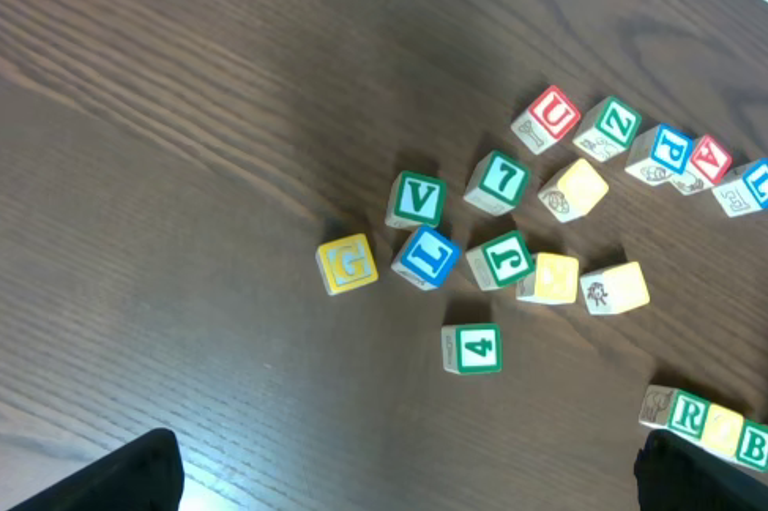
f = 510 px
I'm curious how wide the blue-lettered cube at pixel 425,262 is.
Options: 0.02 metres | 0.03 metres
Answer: 0.03 metres
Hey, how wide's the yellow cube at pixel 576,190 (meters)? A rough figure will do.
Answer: 0.04 metres
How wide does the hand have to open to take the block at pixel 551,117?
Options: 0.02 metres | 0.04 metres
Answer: 0.04 metres
